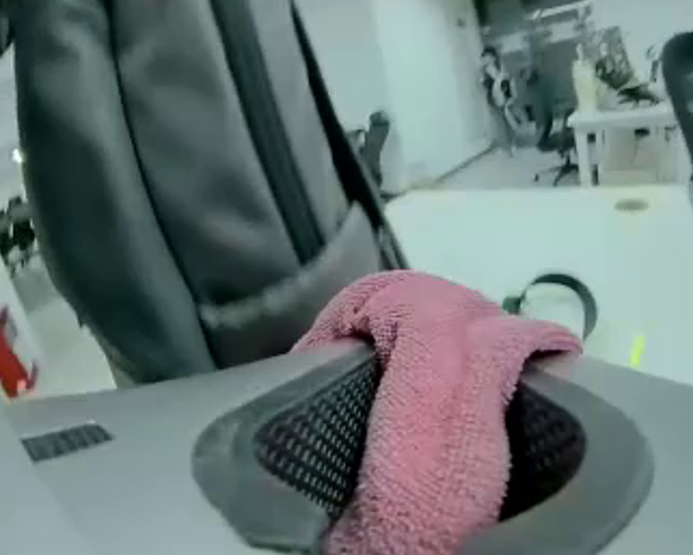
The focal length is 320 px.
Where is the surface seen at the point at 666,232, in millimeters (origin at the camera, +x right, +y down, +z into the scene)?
(409, -30, 301)

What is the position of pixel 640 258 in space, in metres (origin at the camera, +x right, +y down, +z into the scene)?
(0.339, 0.000, 0.294)

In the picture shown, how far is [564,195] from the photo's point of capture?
0.501 m

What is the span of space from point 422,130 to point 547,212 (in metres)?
3.497

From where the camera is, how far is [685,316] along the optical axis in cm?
20.7

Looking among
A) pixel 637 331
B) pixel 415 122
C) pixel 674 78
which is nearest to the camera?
pixel 637 331

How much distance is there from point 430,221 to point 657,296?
16.77 inches

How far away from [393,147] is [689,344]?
138.09 inches

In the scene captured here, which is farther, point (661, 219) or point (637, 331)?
point (661, 219)

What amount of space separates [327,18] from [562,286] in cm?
413.3

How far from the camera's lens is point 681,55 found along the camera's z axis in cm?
26.6

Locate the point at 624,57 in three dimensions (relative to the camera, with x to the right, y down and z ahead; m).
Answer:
(1.219, -0.913, 0.876)

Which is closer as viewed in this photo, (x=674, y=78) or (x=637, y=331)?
(x=637, y=331)

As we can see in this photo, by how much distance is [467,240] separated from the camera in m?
0.497

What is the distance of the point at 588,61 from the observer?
1060mm

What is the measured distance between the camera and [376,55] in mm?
2931

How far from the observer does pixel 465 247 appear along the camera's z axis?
482mm

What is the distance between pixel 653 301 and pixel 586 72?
1530mm

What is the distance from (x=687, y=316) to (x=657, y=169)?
256.3 cm

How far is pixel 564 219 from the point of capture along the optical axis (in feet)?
1.429

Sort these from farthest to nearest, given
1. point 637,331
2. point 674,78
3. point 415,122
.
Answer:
1. point 415,122
2. point 674,78
3. point 637,331

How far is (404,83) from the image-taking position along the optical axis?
3194 mm
